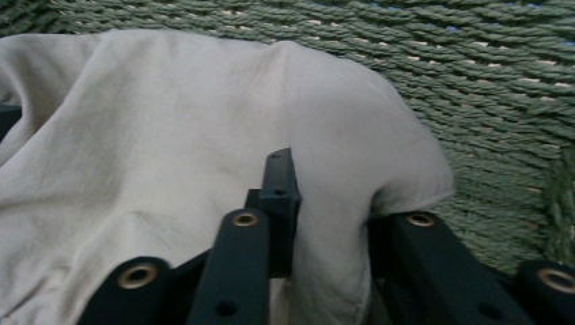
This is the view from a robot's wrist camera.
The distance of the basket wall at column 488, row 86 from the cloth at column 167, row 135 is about 157 mm.
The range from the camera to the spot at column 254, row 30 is 171 mm.
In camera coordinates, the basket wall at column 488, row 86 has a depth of 140 mm.
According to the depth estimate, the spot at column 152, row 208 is 130 mm from the camera.
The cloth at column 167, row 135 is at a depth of 146 mm.
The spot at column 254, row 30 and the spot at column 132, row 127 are 87 mm apart.
